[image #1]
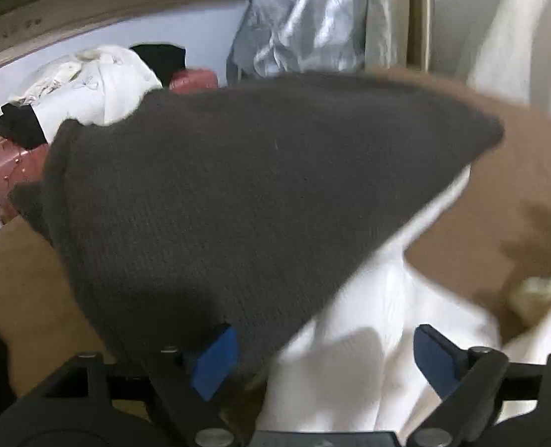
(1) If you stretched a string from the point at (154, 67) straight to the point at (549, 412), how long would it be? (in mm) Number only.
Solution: 664
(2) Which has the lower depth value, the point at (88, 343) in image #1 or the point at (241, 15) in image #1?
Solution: point at (88, 343) in image #1
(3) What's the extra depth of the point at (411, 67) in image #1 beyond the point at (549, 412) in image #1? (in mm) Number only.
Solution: 982
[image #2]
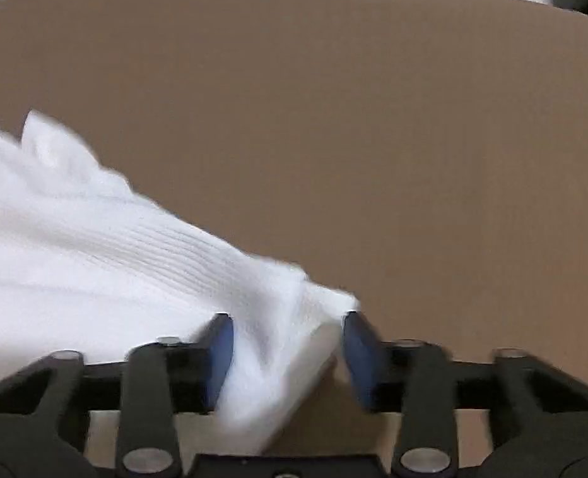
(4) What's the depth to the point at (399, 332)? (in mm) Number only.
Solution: 183
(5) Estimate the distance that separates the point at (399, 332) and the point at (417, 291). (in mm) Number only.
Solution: 23
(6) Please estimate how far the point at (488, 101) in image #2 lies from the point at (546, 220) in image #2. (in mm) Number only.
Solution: 112
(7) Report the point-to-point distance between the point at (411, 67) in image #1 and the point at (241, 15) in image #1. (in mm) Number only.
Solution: 535
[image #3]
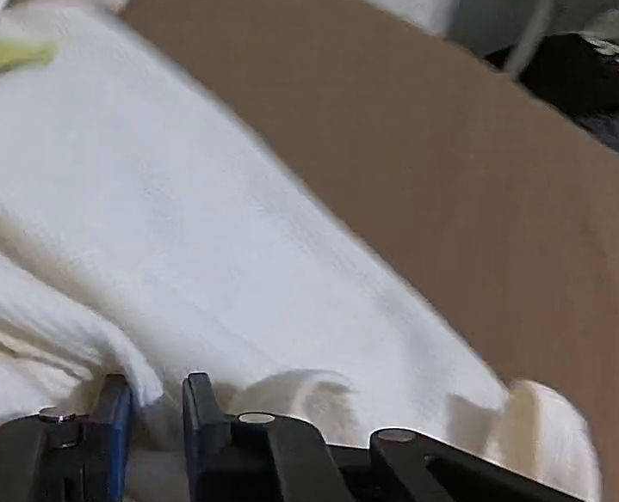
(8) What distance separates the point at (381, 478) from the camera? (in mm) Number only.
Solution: 88
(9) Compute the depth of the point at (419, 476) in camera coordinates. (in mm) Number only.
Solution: 82
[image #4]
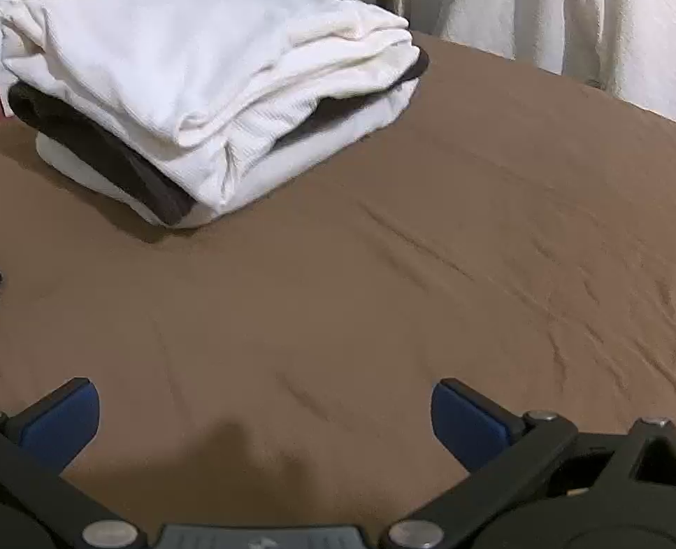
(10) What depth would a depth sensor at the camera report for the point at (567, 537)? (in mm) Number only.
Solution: 62
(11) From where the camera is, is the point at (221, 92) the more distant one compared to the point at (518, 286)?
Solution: No
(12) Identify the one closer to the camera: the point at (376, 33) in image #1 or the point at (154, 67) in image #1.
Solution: point at (154, 67) in image #1
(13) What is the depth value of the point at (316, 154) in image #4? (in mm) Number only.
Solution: 468
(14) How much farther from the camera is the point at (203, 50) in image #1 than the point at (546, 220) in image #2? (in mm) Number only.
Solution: 633
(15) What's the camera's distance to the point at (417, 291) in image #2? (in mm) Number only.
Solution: 196
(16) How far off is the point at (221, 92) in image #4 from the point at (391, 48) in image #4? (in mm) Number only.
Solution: 192
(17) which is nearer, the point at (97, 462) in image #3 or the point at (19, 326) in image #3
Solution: point at (97, 462) in image #3
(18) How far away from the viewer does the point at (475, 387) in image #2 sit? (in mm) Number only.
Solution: 90
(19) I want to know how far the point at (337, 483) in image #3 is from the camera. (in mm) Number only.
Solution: 80
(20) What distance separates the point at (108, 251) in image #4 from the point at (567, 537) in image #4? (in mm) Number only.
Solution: 372
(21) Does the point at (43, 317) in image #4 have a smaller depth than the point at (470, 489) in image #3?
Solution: No
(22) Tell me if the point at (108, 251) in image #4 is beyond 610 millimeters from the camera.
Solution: No
